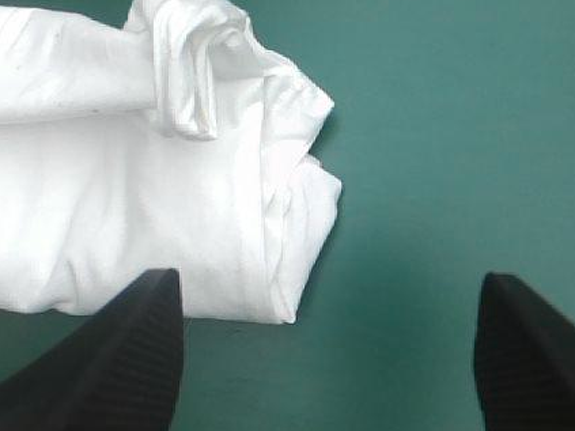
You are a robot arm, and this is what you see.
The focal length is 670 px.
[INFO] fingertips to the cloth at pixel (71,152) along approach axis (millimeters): 201
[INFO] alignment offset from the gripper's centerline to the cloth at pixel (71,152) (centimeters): 12.4 left; 4.7 down
